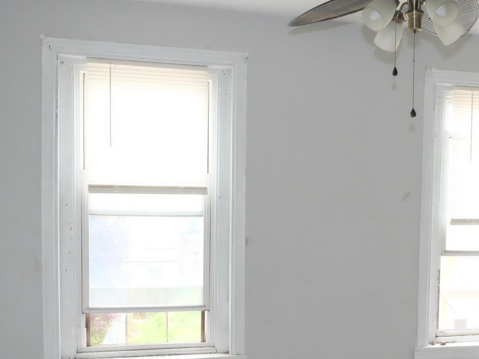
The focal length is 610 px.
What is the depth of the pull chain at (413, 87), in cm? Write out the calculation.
Edges: (413, 32), (413, 118)
Physical size ~ 31.6 cm
Size in the image = 118 - 32 = 86 px
Distance from the camera = focal length * physical size / size in the image = 610 * 31.6 / 86 = 224.1 cm
